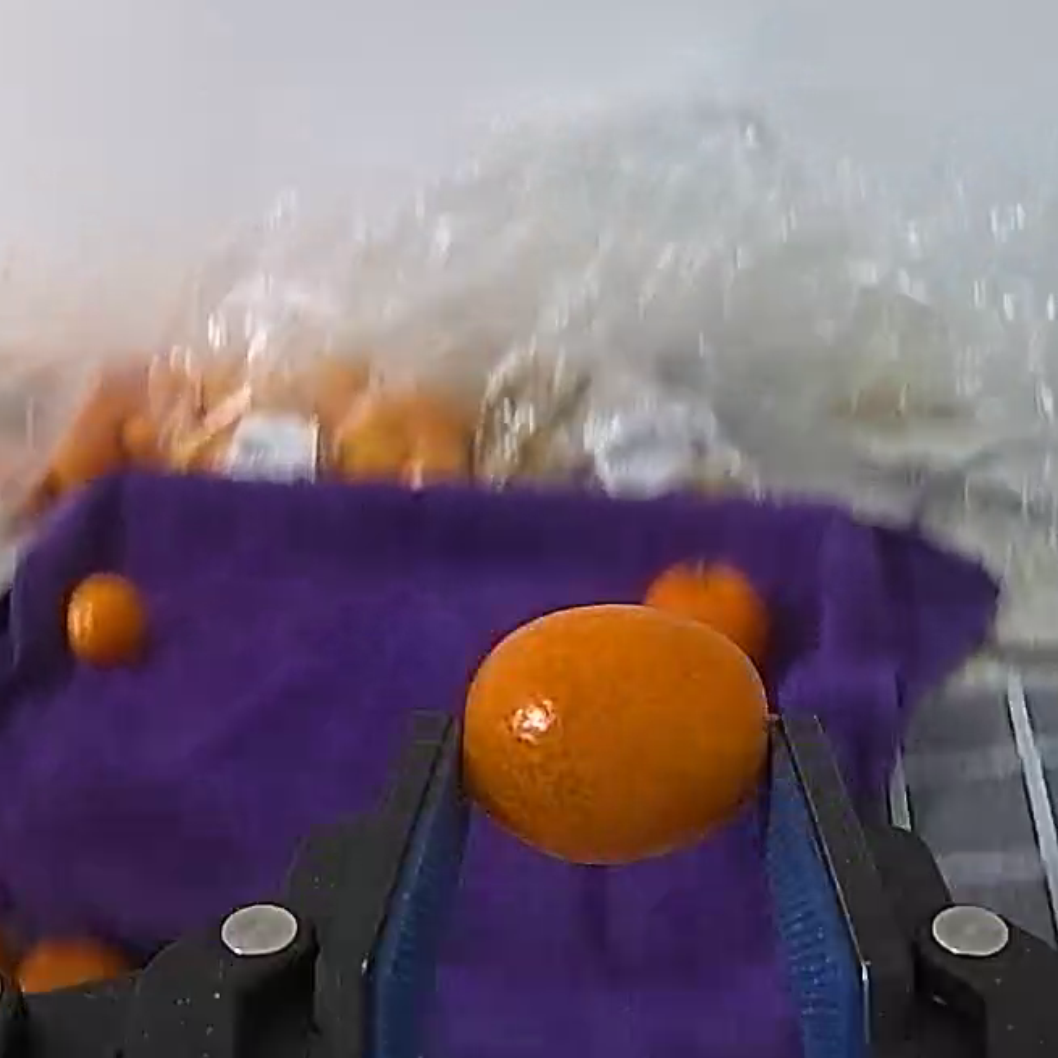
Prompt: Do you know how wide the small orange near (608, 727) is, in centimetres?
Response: Roughly 3.4 centimetres.

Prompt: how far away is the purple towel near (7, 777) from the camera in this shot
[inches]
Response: Roughly 11.9 inches.

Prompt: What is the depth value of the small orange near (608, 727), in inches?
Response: Roughly 4.1 inches.

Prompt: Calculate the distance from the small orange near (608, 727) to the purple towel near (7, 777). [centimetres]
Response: Roughly 30.4 centimetres.

